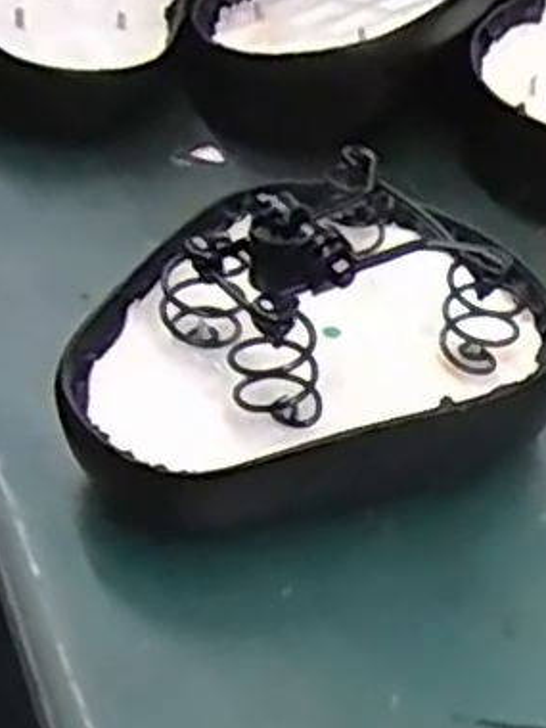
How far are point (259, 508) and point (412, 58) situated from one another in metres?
0.408

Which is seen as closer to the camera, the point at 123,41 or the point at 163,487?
the point at 163,487

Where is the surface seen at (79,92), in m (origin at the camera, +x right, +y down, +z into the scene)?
(-0.138, -0.195, 0.868)

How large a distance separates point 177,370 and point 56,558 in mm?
115

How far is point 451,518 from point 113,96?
43.7cm

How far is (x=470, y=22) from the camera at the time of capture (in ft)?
2.797

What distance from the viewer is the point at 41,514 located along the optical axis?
60.2cm

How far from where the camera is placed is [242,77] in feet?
2.881

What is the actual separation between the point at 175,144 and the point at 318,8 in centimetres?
17.2

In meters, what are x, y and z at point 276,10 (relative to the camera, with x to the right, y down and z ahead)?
(0.005, -0.277, 0.932)

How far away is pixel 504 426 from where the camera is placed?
0.633 metres

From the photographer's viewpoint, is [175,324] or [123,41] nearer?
[175,324]

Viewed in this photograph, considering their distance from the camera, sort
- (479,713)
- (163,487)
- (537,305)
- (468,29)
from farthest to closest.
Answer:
1. (468,29)
2. (537,305)
3. (163,487)
4. (479,713)

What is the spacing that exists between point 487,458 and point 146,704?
23.2 cm

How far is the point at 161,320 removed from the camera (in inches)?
24.36

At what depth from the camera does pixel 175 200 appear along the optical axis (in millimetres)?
850

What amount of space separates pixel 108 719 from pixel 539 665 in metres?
0.204

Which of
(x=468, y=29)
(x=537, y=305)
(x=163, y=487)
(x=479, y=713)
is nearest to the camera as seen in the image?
(x=479, y=713)

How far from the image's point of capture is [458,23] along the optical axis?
0.847 m

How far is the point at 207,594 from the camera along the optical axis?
0.560 m

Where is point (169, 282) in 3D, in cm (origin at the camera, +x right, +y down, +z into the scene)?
(-5.4, -4.2, 62.2)

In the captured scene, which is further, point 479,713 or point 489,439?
point 489,439

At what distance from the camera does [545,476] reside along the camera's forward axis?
0.630m
